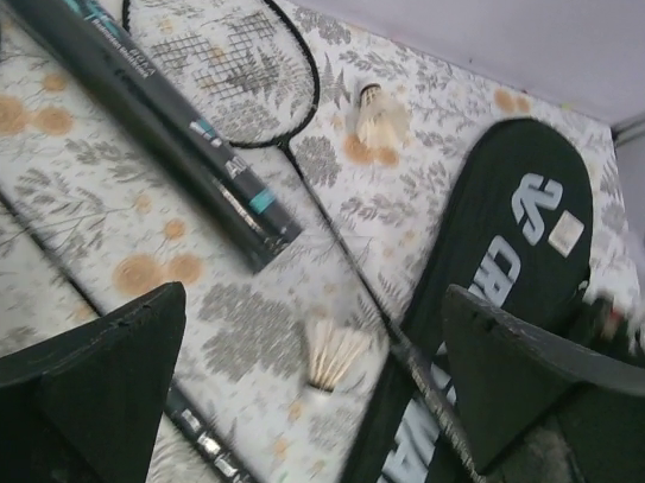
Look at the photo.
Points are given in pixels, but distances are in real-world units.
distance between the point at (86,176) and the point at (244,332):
0.201 meters.
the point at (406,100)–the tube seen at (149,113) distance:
0.348 meters.
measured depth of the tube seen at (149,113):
0.392 meters.
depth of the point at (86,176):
0.409 meters.
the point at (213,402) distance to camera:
0.406 meters.
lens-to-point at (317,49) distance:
0.567 meters.
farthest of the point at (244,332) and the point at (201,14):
The point at (201,14).
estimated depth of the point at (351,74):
0.580 meters.
